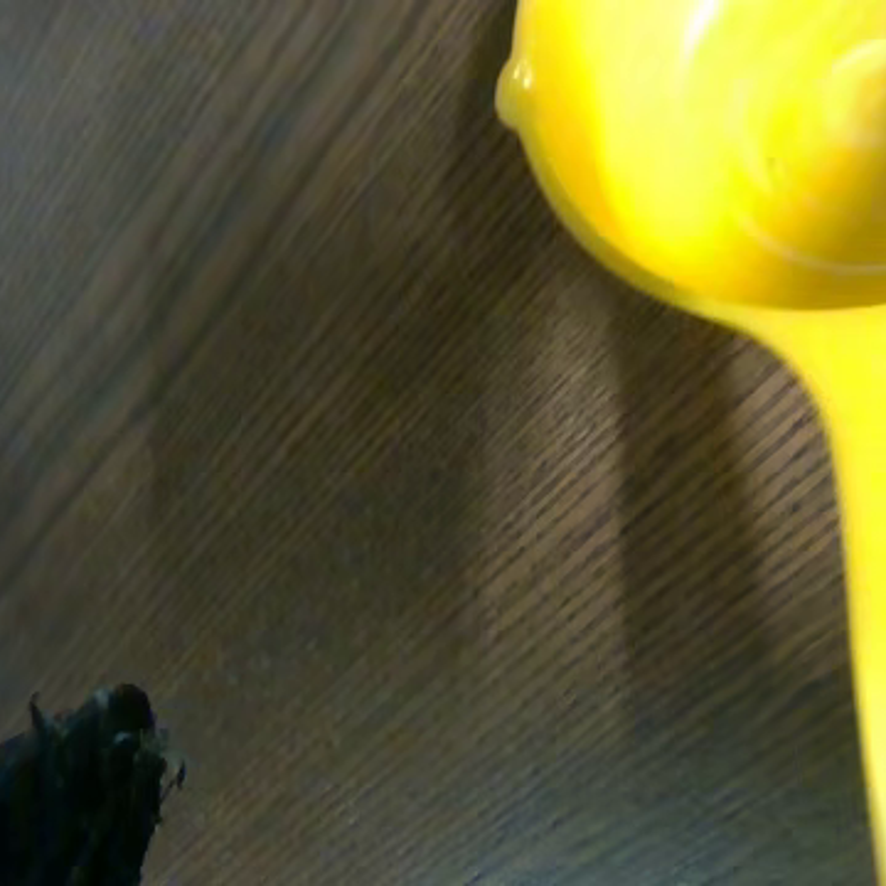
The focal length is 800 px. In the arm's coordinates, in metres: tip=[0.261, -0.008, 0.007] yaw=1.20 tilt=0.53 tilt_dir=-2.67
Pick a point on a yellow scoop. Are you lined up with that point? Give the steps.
Yellow scoop: at (865, 171)
Spot straight below the gripper: (608, 673)
Offset right in the picture: about 0.032 m
Offset up in the picture: about 0.067 m
Picture right, in the arm's axes = (cos(yaw), sin(yaw)) = (cos(1.20), sin(1.20)) = (0.362, 0.932)
Picture up, in the arm's axes = (-sin(yaw), cos(yaw)) = (-0.932, 0.362)
Move = offset right * picture right + offset up * picture up = 0.032 * (0.362, 0.932) + 0.067 * (-0.932, 0.362) = (-0.051, 0.054) m
Goal = tip + move = (0.261, -0.008) + (-0.051, 0.054) = (0.210, 0.046) m
Distance to move = sqrt((-0.051)^2 + 0.054^2) = 0.074 m
Lined up (within 0.02 m)? 0.074 >= 0.02, so no
